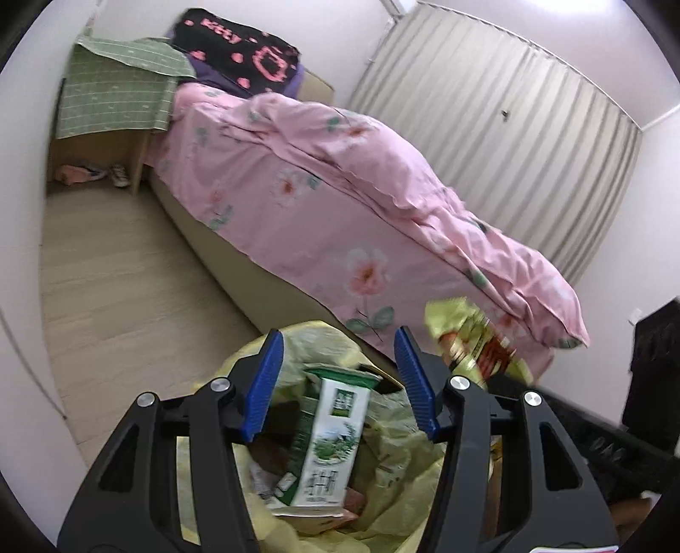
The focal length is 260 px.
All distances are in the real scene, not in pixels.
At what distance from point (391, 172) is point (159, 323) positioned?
0.78 metres

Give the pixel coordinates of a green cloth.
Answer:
(114,93)

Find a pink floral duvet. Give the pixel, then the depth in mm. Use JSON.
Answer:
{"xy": [340, 191], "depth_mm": 578}

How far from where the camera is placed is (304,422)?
0.20 m

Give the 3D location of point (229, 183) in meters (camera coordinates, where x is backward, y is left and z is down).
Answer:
(-0.759, 0.348, -0.285)

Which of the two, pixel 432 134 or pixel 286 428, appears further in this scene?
pixel 432 134

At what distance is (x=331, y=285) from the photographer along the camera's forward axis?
0.63 metres

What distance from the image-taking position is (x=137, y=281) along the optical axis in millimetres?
728

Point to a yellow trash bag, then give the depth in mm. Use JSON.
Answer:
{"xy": [382, 480], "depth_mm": 193}

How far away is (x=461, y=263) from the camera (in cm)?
47.4

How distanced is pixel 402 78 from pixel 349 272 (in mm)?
2427

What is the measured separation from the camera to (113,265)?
2.317 feet

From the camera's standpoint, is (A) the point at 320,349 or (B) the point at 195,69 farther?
(B) the point at 195,69

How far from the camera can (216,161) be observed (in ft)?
2.56

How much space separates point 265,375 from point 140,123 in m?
1.33

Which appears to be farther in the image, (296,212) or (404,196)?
(296,212)

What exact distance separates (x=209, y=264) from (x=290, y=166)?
1.671ft

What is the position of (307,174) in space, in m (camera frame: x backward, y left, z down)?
(-0.614, 0.072, -0.239)

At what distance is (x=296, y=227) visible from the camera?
0.65 metres

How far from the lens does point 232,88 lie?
47.43 inches
